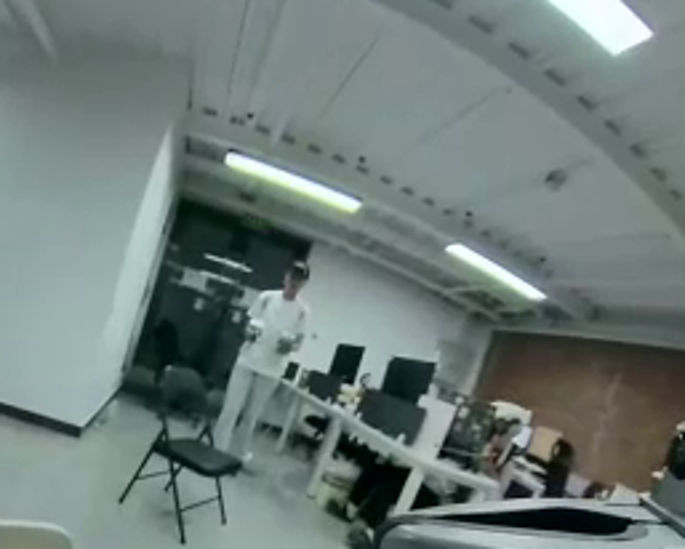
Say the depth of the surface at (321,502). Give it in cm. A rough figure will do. Roughly 275 centimeters
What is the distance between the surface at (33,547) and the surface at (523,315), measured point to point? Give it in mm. Roughly 6002 millimeters
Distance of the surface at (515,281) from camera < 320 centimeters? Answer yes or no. No
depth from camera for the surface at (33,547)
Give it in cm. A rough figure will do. Roughly 37 centimeters
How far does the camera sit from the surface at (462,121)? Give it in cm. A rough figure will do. Roughly 290 centimeters
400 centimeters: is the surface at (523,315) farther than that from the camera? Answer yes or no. Yes
